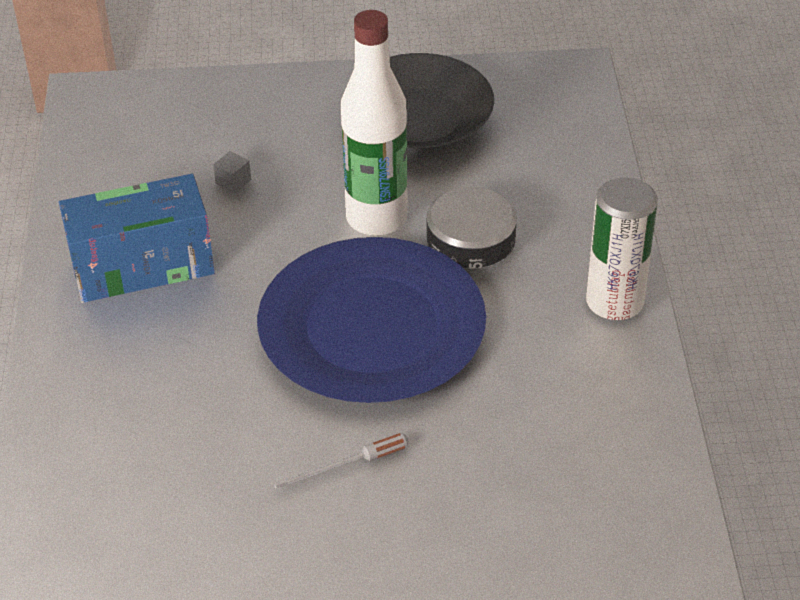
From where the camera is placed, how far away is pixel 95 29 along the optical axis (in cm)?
281.8

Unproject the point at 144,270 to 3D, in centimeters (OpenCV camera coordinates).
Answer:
(-23.6, -2.7, 151.7)

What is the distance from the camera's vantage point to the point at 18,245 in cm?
270.5

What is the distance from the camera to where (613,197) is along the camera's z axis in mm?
1417

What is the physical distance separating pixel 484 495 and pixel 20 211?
63.01 inches

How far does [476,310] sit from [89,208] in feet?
1.197

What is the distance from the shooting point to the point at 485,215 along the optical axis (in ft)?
5.079

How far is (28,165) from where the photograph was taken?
2.845 meters

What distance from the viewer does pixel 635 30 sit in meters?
3.094

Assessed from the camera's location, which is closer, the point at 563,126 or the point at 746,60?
the point at 563,126

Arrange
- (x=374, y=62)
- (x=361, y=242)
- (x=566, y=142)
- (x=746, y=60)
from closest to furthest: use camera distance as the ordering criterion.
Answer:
(x=374, y=62)
(x=361, y=242)
(x=566, y=142)
(x=746, y=60)

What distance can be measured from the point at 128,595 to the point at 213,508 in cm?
10.4

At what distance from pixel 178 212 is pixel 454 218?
0.846ft

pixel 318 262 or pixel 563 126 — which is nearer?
pixel 318 262

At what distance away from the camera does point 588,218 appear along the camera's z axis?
159.5cm

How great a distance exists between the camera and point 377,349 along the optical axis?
147.2 centimetres

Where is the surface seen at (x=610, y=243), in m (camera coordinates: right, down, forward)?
(0.183, -0.049, 1.429)
